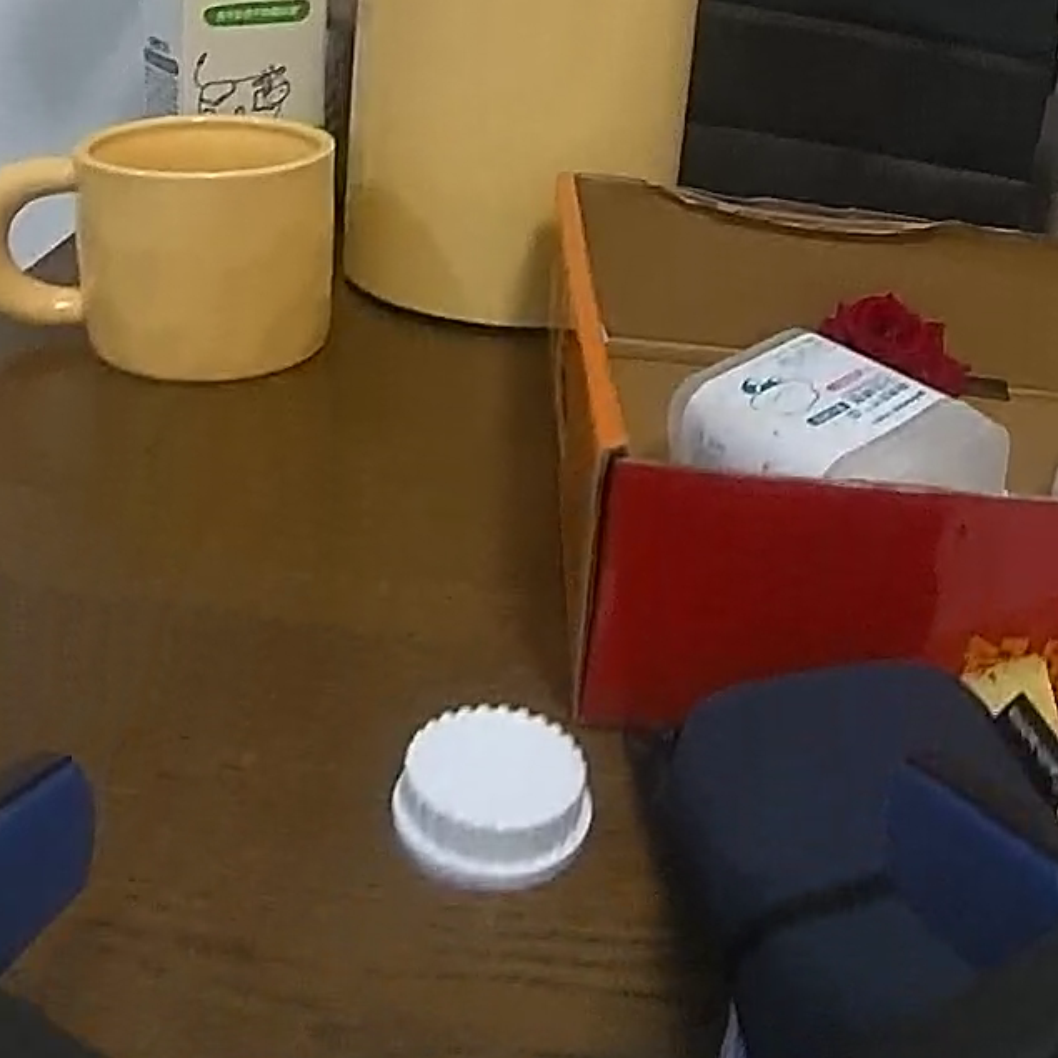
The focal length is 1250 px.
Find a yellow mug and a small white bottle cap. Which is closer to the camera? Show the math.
Yellow mug: pixel (207, 219), depth ≈ 40.5 cm
Small white bottle cap: pixel (494, 790), depth ≈ 24.0 cm
Depths: 24.0 < 40.5
Closer: small white bottle cap
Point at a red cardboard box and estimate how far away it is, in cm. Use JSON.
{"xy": [697, 580], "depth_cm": 26.1}
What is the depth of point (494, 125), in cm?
45.6
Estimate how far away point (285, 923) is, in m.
0.225
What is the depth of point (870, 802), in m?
0.212
